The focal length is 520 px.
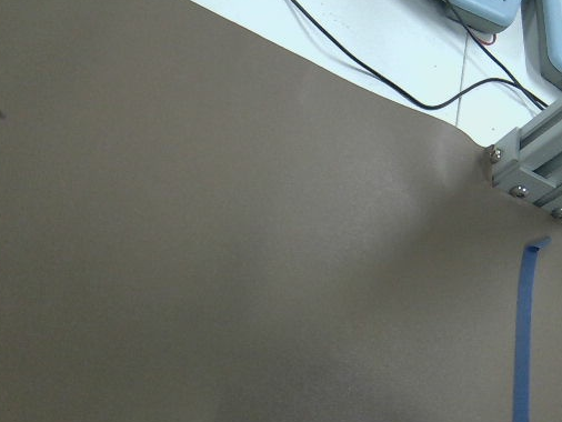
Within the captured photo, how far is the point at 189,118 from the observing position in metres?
0.259

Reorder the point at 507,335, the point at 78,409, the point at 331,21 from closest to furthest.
the point at 78,409 < the point at 507,335 < the point at 331,21

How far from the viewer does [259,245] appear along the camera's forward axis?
240 millimetres

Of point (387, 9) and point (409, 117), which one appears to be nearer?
point (409, 117)

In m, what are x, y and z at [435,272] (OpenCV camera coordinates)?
(0.082, 0.032, 0.268)

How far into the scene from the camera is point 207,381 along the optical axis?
0.205 metres

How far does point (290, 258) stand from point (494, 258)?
0.124m

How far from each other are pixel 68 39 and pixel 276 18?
0.253m

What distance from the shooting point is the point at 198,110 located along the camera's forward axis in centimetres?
26.3

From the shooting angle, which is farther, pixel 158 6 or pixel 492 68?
pixel 492 68

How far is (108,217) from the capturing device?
0.222 m

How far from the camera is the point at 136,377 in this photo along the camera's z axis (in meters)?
0.197

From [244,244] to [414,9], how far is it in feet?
1.373

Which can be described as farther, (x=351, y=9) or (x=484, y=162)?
(x=351, y=9)

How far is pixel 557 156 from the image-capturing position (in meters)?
0.281

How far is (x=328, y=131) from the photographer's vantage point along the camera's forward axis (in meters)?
0.287

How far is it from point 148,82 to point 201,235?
8.5 cm

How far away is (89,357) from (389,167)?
182mm

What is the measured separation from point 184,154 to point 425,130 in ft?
0.493

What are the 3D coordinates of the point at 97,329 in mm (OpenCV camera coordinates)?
(-70, 46, 200)

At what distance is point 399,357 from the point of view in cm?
23.8

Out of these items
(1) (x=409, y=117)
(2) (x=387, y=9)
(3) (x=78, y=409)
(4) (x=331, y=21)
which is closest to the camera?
(3) (x=78, y=409)

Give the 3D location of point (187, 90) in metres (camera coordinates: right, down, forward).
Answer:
(-0.047, -0.061, 0.266)
